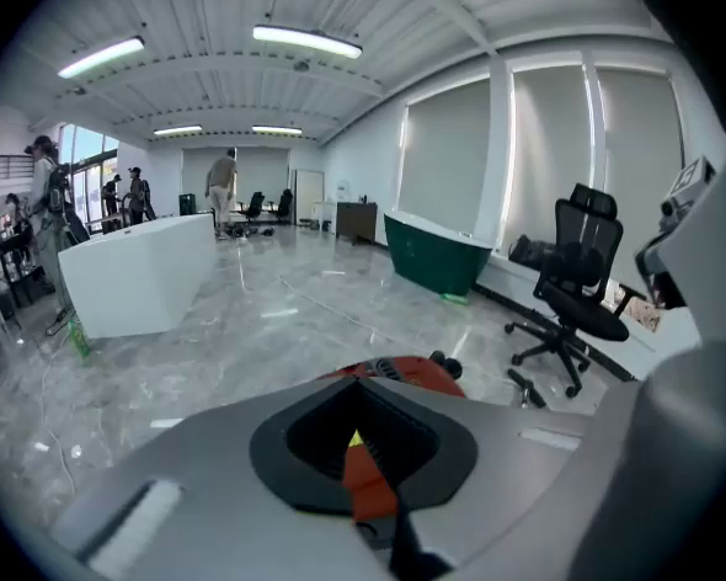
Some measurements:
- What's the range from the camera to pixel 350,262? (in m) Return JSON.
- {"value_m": 2.258}
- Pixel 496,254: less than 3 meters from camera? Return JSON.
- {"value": true}
